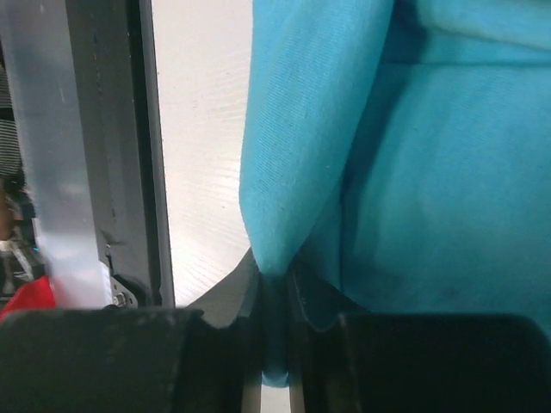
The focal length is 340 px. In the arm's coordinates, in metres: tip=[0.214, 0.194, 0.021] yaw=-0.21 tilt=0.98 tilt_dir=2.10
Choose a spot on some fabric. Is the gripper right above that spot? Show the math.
Fabric: pixel (397, 154)
Going straight down, the gripper lands at: (295, 240)
Offset right in the picture ≈ 0.050 m
Offset up in the picture ≈ 0.042 m
Picture right, in the arm's axes = (cos(yaw), sin(yaw)) = (cos(-0.21), sin(-0.21)) = (0.978, -0.208)
Picture up, in the arm's axes = (-sin(yaw), cos(yaw)) = (0.208, 0.978)
Move = offset right · picture right + offset up · picture up = 0.050 · (0.978, -0.208) + 0.042 · (0.208, 0.978) = (0.058, 0.031) m
Target = tip + move = (0.214, 0.194) + (0.058, 0.031) = (0.272, 0.225) m
Length of the move = √(0.058² + 0.031²) = 0.066 m
Lined up (within 0.02 m)? 0.066 ≥ 0.02, so no
